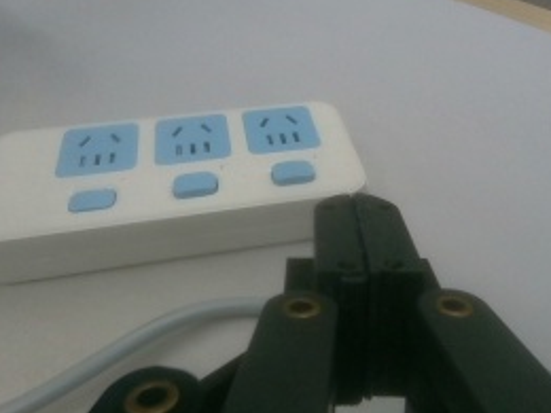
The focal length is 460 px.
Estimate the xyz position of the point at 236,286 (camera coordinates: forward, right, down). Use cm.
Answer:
(19.8, -1.6, 3.4)

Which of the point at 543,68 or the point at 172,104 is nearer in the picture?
the point at 172,104

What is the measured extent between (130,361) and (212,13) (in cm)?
28.4

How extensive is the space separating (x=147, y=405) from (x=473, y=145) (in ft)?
0.809

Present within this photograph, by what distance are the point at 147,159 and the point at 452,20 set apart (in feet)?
0.933

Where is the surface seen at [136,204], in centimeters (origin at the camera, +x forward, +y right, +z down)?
(19.2, -5.6, -0.1)

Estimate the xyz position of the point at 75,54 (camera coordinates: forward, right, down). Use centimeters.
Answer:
(32.6, -13.7, -10.5)

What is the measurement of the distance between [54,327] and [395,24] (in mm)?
313

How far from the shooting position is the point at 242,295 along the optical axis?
196mm

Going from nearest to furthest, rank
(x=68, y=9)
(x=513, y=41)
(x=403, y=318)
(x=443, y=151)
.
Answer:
(x=403, y=318) < (x=443, y=151) < (x=513, y=41) < (x=68, y=9)

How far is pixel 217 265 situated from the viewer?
206mm

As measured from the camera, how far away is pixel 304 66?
316 mm

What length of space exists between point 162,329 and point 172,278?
3.2 cm

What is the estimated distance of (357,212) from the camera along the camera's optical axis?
0.111 meters

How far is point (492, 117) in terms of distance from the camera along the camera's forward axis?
276mm

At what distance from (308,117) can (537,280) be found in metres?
0.131

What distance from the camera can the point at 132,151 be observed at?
213 mm

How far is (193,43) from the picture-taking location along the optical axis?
13.19 inches

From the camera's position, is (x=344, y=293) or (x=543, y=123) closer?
(x=344, y=293)

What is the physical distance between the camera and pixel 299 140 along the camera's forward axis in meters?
0.217

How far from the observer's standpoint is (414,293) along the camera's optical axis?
0.265 feet

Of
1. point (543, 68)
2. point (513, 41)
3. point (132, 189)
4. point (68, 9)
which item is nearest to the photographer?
point (132, 189)

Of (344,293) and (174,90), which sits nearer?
(344,293)
